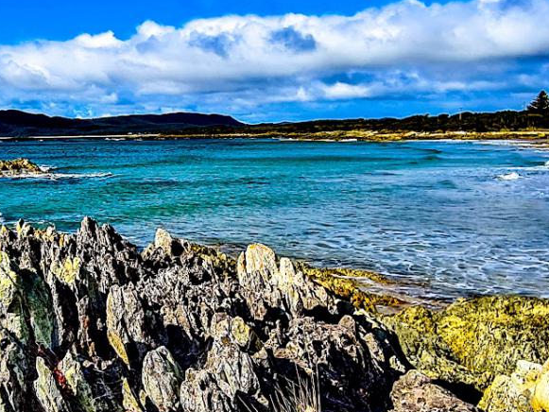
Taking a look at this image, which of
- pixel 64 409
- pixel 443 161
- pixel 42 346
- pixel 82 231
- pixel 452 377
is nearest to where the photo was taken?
pixel 64 409

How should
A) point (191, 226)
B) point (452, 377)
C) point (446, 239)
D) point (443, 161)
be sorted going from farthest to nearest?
point (443, 161), point (191, 226), point (446, 239), point (452, 377)

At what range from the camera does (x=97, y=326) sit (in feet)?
17.2

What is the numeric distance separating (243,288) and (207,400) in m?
2.95

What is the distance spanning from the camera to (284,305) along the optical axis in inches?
249

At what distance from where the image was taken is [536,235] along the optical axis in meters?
18.9

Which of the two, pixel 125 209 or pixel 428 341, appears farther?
pixel 125 209

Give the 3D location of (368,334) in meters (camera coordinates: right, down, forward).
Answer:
(0.77, 1.10, 5.45)

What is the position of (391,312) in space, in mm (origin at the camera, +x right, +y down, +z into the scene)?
(1614, 1538, 9263)

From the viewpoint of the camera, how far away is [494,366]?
19.8 feet

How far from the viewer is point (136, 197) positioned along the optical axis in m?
31.6

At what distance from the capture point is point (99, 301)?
18.4 ft

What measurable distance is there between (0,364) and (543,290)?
1082 cm

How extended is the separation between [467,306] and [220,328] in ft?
10.7

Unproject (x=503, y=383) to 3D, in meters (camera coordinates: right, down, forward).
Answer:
(1.75, 1.41, 5.21)

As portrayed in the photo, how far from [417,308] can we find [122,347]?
3.50 metres

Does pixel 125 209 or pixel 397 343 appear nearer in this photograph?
pixel 397 343

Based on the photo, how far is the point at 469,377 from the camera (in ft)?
19.2

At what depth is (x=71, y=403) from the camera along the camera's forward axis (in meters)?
3.58

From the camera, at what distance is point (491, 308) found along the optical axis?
23.2 ft

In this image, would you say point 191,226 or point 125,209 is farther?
point 125,209

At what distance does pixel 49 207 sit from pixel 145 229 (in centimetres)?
827

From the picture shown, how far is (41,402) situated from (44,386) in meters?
0.10
